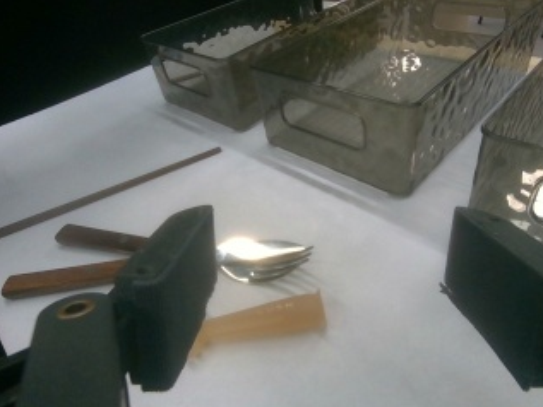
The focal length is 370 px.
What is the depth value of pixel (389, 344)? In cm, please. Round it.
About 19 centimeters.
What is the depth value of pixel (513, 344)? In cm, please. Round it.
About 7 centimeters.
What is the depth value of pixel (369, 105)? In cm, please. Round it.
About 24 centimeters.
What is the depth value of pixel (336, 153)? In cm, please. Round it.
About 29 centimeters.
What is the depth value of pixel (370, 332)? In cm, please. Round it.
About 20 centimeters.
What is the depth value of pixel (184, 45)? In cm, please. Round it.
About 46 centimeters.
